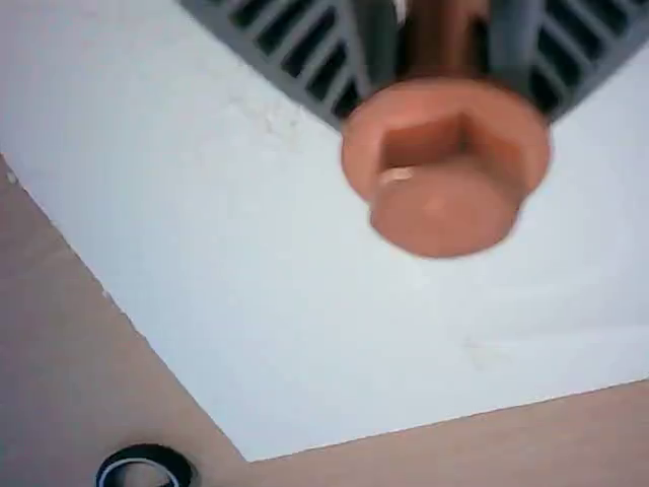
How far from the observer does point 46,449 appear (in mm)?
215

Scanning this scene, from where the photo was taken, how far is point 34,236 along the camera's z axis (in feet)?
0.71

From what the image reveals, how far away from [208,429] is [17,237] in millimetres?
131

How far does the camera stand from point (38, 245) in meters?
0.22

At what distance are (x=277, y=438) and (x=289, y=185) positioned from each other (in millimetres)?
136

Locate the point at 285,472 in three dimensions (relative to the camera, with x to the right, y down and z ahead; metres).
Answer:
(-0.020, 0.118, 0.237)

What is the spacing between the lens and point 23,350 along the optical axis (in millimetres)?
226

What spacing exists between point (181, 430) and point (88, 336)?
65mm

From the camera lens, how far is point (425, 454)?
0.24m

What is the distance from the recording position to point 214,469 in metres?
0.23

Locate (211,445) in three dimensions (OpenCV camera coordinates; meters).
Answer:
(-0.057, 0.103, 0.233)

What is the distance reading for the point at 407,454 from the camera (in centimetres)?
23.7

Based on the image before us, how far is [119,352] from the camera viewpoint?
0.744ft

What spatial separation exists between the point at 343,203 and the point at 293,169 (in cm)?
2.4
